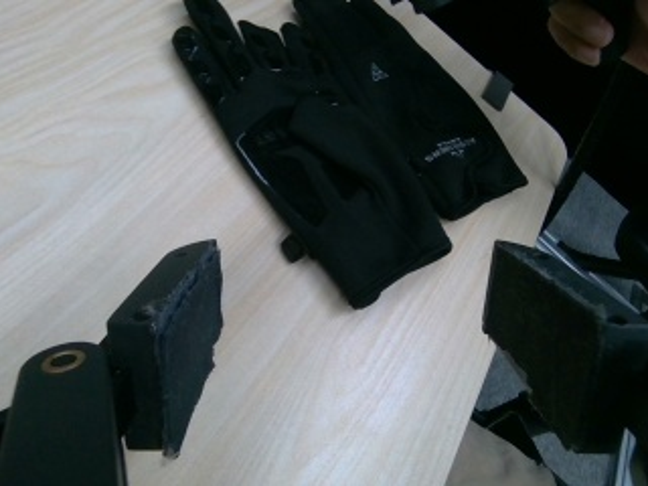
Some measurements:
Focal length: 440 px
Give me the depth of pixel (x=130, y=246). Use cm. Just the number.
20.1
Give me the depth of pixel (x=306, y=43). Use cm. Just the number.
29.1
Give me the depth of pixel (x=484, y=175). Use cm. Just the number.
29.8
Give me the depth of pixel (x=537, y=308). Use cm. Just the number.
8.4
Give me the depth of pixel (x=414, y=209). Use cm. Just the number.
25.5
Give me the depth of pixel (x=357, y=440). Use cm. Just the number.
20.5
